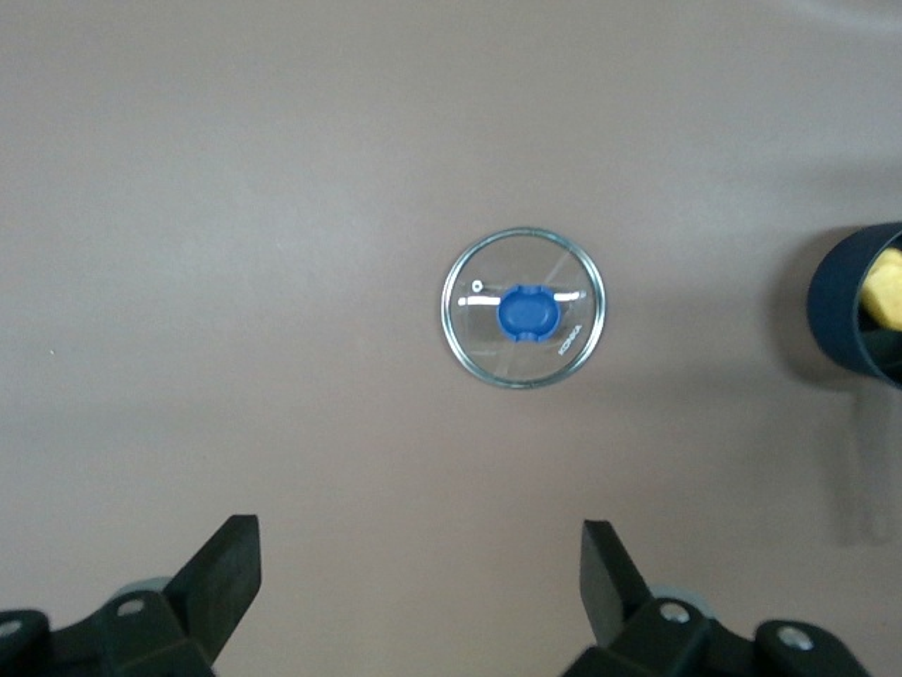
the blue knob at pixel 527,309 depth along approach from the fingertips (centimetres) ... 37
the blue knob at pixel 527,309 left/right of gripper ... right
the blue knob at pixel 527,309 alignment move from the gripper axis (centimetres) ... right: 8 and up: 6
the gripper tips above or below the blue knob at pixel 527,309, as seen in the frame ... below
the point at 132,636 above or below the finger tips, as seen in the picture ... below
